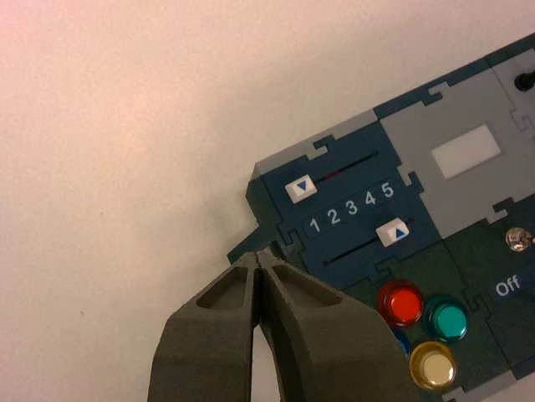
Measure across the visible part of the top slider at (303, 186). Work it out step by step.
Physical size ≈ 1.9 cm
Opposite edges: (288, 195), (313, 182)
Apparent size = sqrt((313 - 288)^2 + (195 - 182)^2) = 28 px
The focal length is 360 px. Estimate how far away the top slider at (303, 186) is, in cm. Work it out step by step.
Distance = focal length * physical size / apparent size = 360 * 1.9 / 28 = 24.4 cm
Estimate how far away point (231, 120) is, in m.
0.360
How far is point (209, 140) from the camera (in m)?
0.357
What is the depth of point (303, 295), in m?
0.097
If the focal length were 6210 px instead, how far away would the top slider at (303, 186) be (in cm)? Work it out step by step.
Distance = focal length * physical size / apparent size = 6210 * 1.9 / 28 = 421.4 cm
